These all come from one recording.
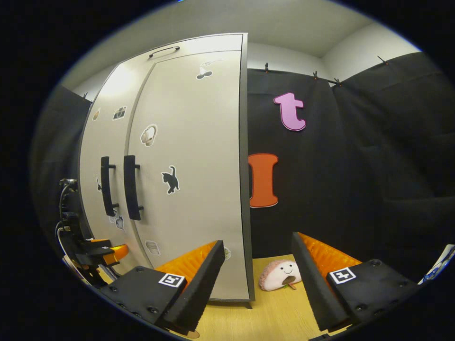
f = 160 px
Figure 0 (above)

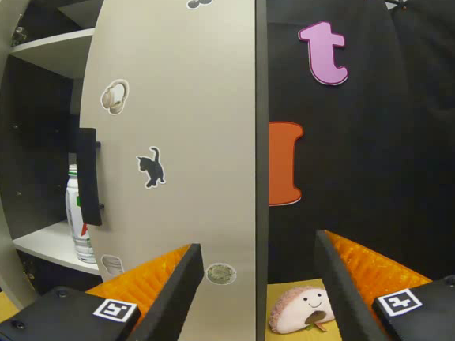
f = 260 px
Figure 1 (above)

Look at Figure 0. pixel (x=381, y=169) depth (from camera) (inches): 19.4
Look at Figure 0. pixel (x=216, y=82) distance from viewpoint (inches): 11.4
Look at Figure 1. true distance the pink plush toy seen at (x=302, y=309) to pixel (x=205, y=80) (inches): 20.1
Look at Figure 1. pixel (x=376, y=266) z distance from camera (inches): 3.8
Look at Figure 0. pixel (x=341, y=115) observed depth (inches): 30.1
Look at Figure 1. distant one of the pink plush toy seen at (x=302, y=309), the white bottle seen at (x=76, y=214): pink plush toy
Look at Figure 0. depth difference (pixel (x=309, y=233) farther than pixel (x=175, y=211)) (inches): 19.2
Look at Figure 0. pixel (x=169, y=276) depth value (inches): 2.7
